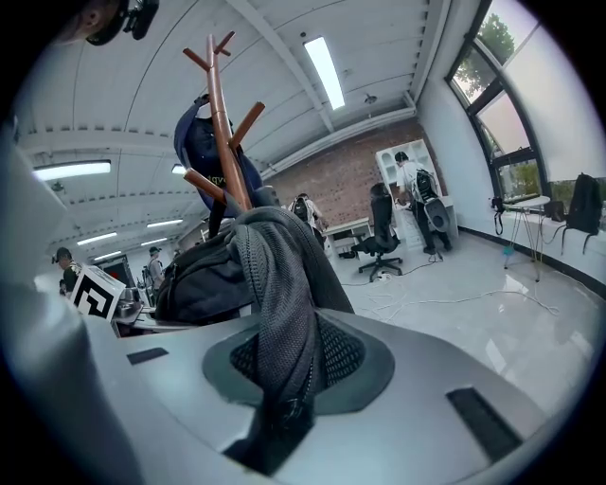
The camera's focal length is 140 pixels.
<question>Tell me if pixel column 385, row 218 is nearer to the camera than 3.6 m. (yes/no)</question>
<answer>yes</answer>
<question>Tell me if pixel column 381, row 123 is nearer to the camera than 0.88 m. (yes/no)</question>
<answer>no</answer>
<question>Tell me if pixel column 412, row 254 is nearer to the camera than 0.9 m. (yes/no)</question>
<answer>no</answer>
<question>Tell me if pixel column 336, row 234 is nearer to the camera than 2 m. (yes/no)</question>
<answer>no</answer>
<question>Tell me if pixel column 350, row 134 is nearer to the camera than 4 m. (yes/no)</question>
<answer>yes</answer>
<question>Tell me if pixel column 176, row 180 is nearer to the camera than 1.3 m. (yes/no)</question>
<answer>no</answer>
<question>From the camera, how far is pixel column 341, row 258 (meters)? Tell me briefly.</question>
<answer>It's about 3.12 m away.</answer>
